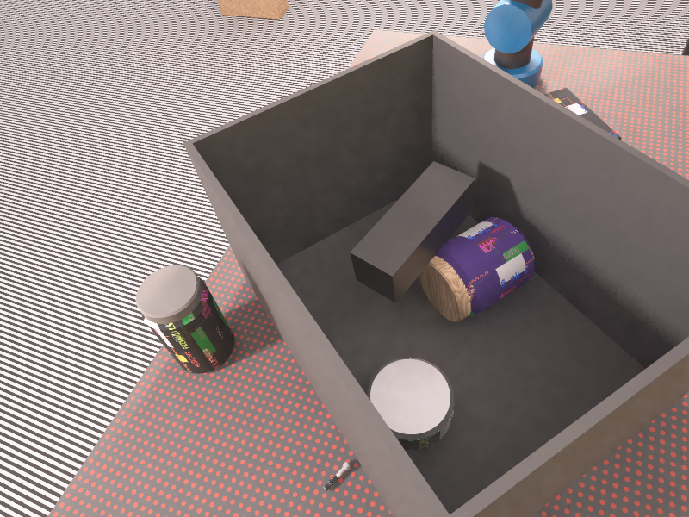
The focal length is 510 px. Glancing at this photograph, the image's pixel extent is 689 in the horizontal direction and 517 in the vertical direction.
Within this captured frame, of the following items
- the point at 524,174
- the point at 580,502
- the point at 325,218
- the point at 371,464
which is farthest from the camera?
the point at 325,218

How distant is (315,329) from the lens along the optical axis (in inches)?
13.47

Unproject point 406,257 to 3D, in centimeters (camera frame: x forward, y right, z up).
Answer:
(49.2, 6.0, 0.1)

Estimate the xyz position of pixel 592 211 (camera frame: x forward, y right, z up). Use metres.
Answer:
(0.478, 0.232, 0.044)

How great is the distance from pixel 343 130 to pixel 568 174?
24.3cm

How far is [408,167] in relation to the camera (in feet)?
2.23

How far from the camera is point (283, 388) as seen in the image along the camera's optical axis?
0.56 metres

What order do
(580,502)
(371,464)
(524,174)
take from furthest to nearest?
(524,174) > (580,502) > (371,464)

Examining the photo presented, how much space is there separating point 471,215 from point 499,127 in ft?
0.53

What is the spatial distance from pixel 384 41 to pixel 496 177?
0.53 m

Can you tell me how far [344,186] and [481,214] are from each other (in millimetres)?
179

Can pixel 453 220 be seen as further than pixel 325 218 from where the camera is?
No

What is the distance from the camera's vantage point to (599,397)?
507 mm

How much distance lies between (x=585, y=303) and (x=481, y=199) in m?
0.17

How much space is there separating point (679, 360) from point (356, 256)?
11.07 inches

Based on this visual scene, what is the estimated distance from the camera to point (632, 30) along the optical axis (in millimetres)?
2159

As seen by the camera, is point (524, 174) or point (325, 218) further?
point (325, 218)

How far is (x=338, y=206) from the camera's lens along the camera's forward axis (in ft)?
2.15

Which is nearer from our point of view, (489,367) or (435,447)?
(435,447)

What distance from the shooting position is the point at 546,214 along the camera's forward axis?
53.9cm

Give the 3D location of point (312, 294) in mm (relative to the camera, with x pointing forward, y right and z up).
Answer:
(629, -40, -44)

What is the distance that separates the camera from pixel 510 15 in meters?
0.75

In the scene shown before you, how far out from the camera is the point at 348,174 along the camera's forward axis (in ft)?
2.06
